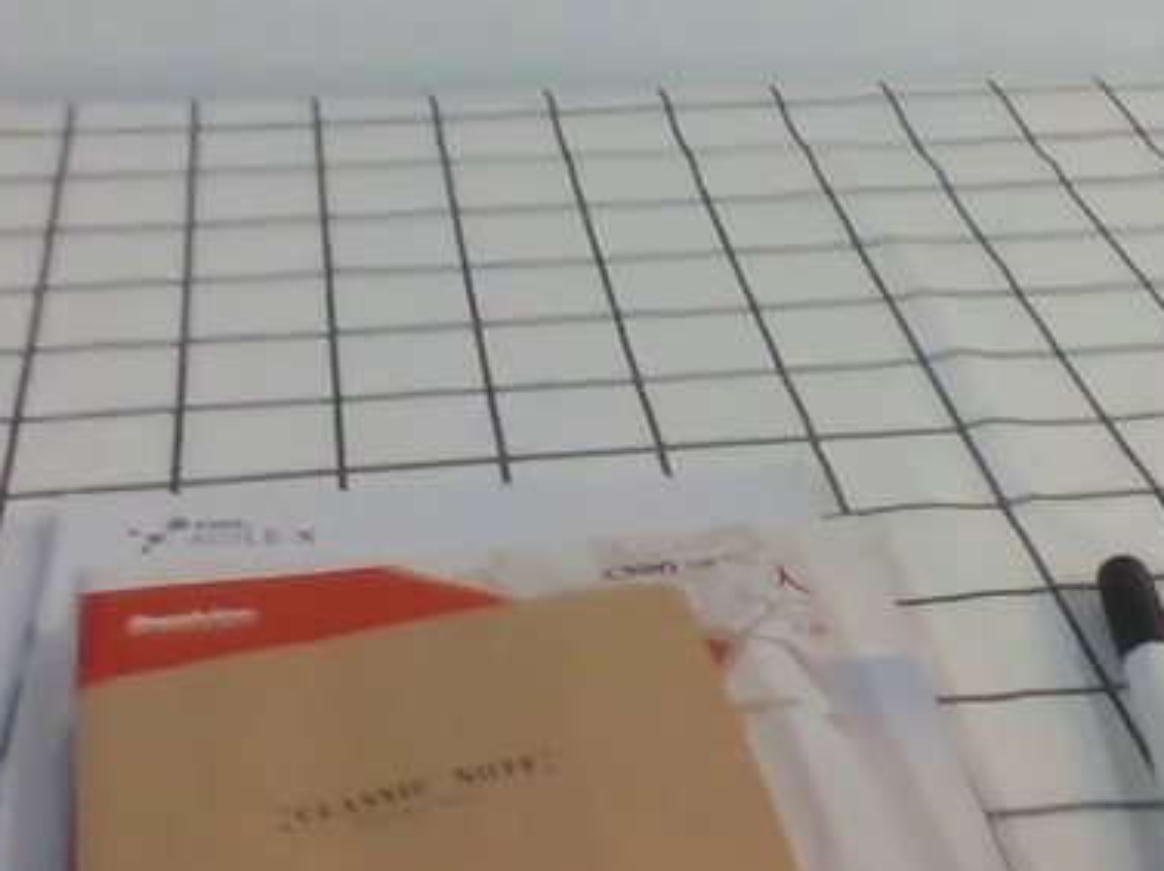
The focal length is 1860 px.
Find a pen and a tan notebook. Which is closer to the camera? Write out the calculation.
Pen: at (1137, 619), depth: about 48.6 cm
Tan notebook: at (492, 820), depth: about 38.6 cm
Comparison: 38.6 < 48.6
Closer to the camera: tan notebook
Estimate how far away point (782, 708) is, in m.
0.432
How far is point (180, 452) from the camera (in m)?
0.558
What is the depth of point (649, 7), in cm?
77.5
